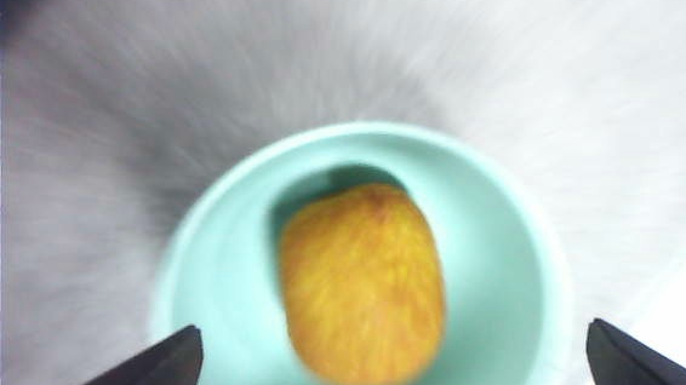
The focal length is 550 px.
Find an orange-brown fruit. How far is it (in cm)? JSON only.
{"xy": [362, 283], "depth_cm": 16.8}
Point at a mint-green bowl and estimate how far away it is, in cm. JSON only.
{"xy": [509, 276], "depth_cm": 18.3}
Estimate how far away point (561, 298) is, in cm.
22.6
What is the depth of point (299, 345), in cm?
17.5
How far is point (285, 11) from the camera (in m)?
0.193
